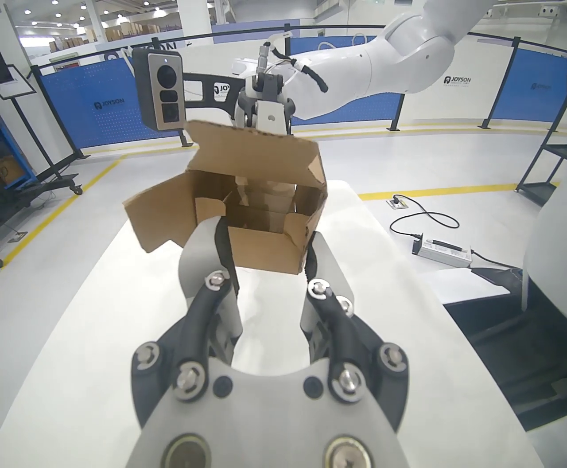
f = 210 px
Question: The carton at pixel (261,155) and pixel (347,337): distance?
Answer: 0.09 meters

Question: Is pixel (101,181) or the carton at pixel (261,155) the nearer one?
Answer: The carton at pixel (261,155)

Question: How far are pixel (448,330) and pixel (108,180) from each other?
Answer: 2.87 meters

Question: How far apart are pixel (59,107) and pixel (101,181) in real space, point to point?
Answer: 1.40 meters

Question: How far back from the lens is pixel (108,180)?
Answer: 2.21 meters

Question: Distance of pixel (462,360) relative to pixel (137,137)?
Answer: 3.64 meters

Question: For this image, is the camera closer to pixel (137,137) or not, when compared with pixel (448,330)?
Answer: No

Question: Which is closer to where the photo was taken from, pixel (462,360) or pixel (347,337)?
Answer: Pixel (347,337)

